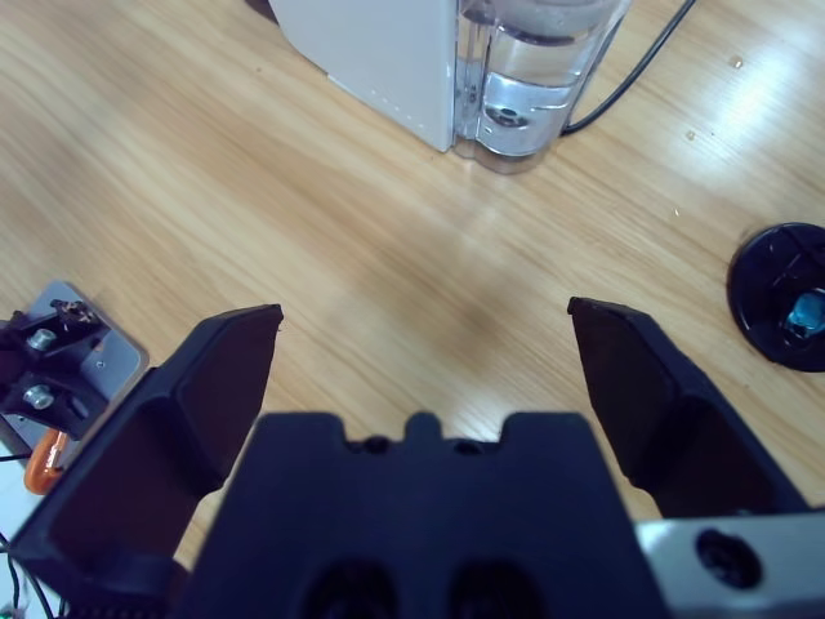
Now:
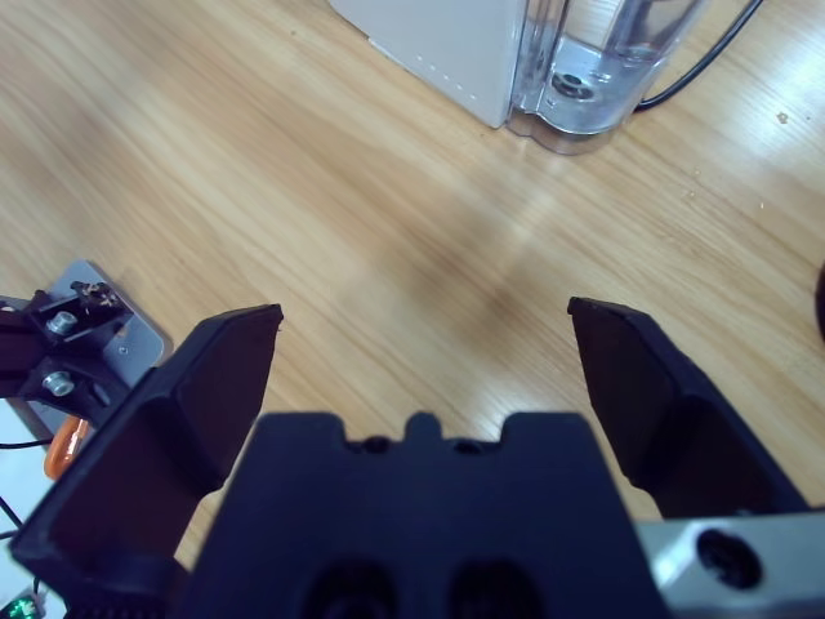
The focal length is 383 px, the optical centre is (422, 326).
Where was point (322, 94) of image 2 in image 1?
[287, 124]
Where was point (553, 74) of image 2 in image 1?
[487, 106]
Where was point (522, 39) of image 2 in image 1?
[456, 76]
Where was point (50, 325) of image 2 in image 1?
[31, 342]
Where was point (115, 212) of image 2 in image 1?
[90, 234]
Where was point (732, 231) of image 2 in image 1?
[650, 234]
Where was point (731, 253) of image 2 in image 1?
[650, 253]
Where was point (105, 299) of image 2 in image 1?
[83, 316]
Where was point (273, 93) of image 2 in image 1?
[242, 123]
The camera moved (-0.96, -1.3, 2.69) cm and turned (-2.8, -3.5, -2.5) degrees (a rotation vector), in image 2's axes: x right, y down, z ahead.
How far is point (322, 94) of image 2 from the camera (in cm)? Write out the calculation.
In image 1: (287, 124)
Lens distortion: small
Without the rotation = (287, 124) rotated by (2.8, 3.5, 2.5) degrees = (319, 98)
Parallax in y = 98 - 94 = 4 px, too small to triangulate
Estimated depth ≈ 29.2 cm
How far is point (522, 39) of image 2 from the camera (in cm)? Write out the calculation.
In image 1: (456, 76)
Lens distortion: small
Without the rotation = (456, 76) rotated by (2.8, 3.5, 2.5) degrees = (493, 48)
Parallax in x = 493 - 522 = -29 px
Pixels from centre = 493 - 422 = 71 px
Depth = (focal length * move right - pixels from centre * move ahead) / parallax = (383 * (-0.96) - 71 * 2.69) / (-29) = (-367.68 - 190.99) / (-29) = -558.67 / (-29) = 19.3 cm
